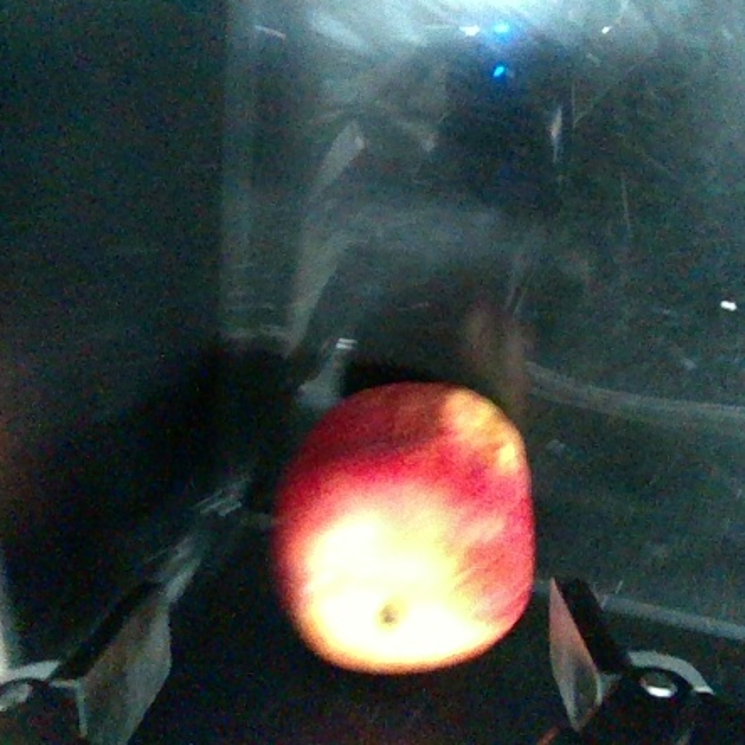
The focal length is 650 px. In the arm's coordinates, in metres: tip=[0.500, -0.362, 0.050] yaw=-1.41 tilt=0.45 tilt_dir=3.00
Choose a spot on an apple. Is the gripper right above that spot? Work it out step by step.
Apple: pixel (404, 533)
Going straight down, the gripper lands at: (366, 579)
Gap right in the image ≈ 0.010 m
Gap up in the image ≈ 0.012 m
Image right, in the arm's axes = (cos(yaw), sin(yaw)) = (cos(-1.41), sin(-1.41)) = (0.160, -0.987)
Image up, in the arm's axes = (-sin(yaw), cos(yaw)) = (0.987, 0.160)
Move = gap right × image right + gap up × image up = 0.010 × (0.160, -0.987) + 0.012 × (0.987, 0.160) = (0.013, -0.008) m
New position = tip + move = (0.500, -0.362) + (0.013, -0.008) = (0.513, -0.370) m
Distance to move = √(0.013² + (-0.008)²) = 0.015 m
Lined up (within 0.02 m)? 0.015 < 0.02, so yes
